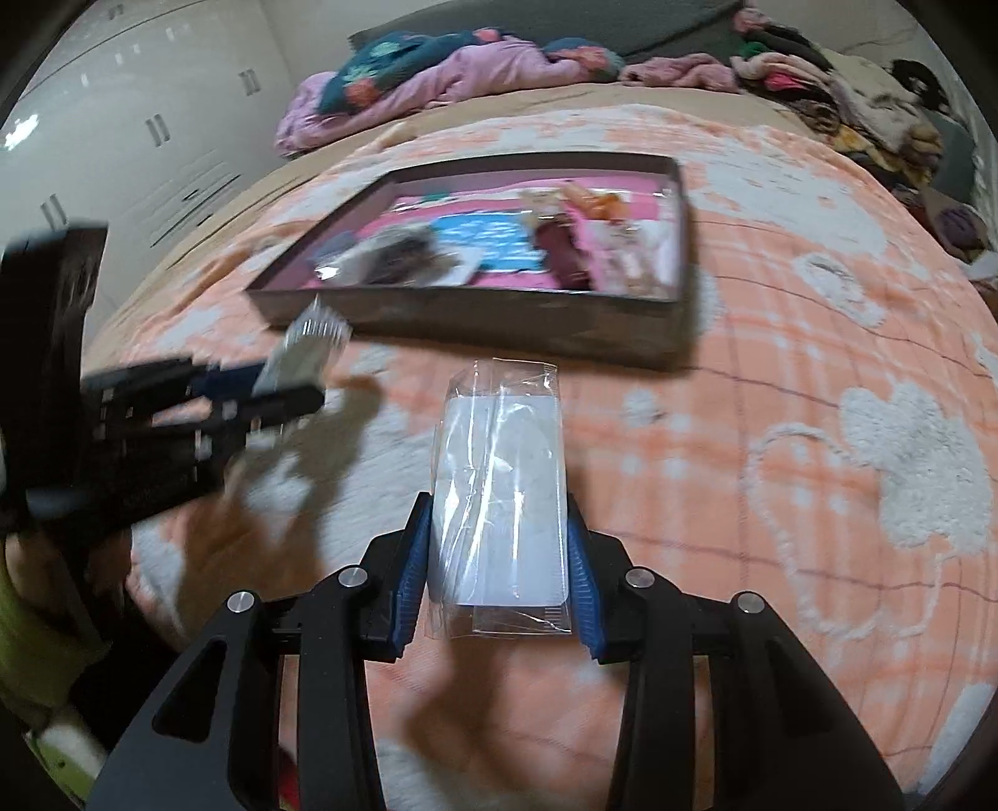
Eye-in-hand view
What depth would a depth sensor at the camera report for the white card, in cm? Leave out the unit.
10.7
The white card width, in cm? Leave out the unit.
3.8
